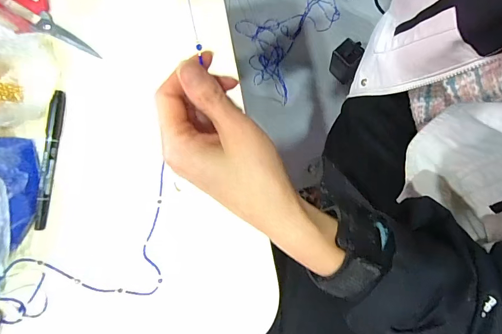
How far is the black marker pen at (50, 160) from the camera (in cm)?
35.1
